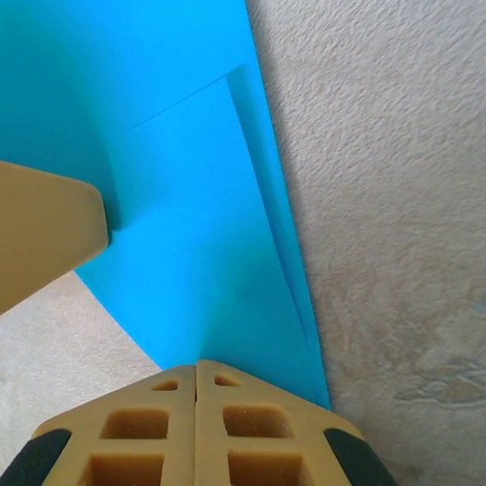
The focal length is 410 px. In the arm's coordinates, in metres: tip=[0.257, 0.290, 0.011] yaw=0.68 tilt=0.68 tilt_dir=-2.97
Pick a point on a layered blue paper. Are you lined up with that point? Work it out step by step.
Layered blue paper: pixel (128, 92)
Spot straight below the gripper: (202, 379)
Error right in the picture ≈ -0.018 m
Error up in the picture ≈ 0.066 m
Picture right, in the arm's axes = (cos(yaw), sin(yaw)) = (cos(0.68), sin(0.68)) = (0.778, 0.629)
Picture up, in the arm's axes = (-sin(yaw), cos(yaw)) = (-0.629, 0.778)
Move = error right × picture right + error up × picture up = -0.018 × (0.778, 0.629) + 0.066 × (-0.629, 0.778) = (-0.056, 0.040) m
Target = tip + move = (0.257, 0.290) + (-0.056, 0.040) = (0.201, 0.330) m
Length of the move = √((-0.056)² + 0.040²) = 0.069 m
Lined up (within 0.02 m)? 0.069 ≥ 0.02, so no
